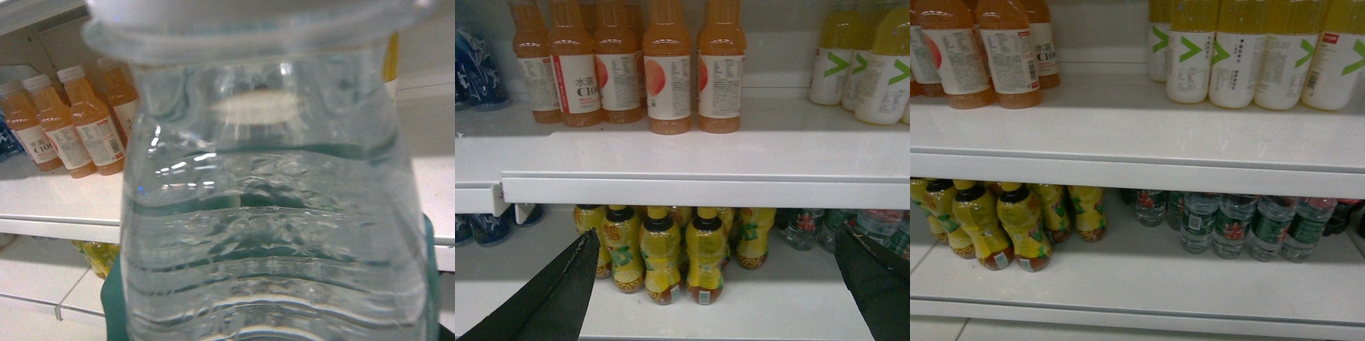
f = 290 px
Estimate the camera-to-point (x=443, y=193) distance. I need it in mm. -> 307 mm
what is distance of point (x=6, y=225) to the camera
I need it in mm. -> 515 mm
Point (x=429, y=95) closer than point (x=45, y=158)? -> yes
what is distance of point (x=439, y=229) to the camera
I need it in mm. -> 270 mm
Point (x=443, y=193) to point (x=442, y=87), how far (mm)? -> 301 mm
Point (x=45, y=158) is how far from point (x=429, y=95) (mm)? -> 811 mm
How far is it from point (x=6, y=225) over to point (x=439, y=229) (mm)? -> 661 mm
